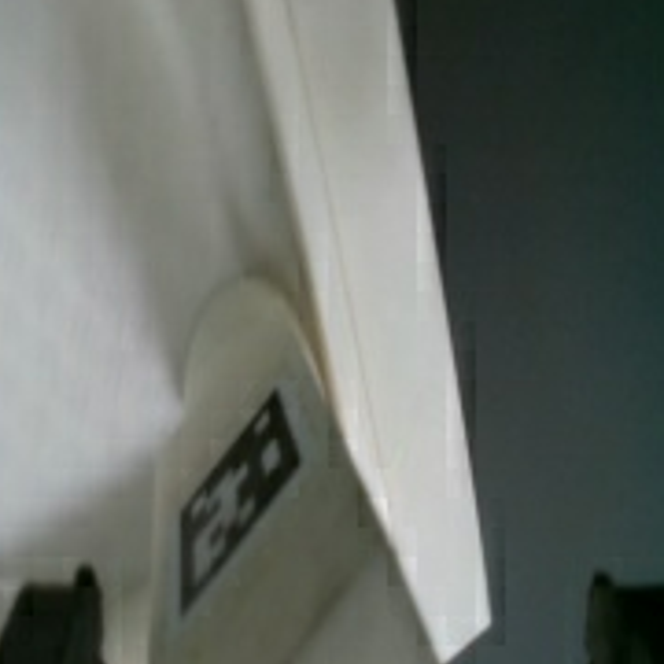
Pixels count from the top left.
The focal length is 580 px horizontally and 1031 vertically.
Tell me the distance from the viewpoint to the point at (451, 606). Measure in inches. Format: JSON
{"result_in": 5.6}

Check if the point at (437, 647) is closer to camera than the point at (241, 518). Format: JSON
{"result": false}

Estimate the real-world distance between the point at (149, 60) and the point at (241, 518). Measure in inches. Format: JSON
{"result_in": 3.1}

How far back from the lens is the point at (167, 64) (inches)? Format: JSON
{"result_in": 5.3}

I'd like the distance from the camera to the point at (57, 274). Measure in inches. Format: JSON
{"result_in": 5.4}

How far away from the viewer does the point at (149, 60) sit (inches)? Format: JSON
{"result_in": 5.2}

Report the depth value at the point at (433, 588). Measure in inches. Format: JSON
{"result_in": 5.5}

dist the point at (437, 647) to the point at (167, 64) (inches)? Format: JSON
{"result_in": 4.0}

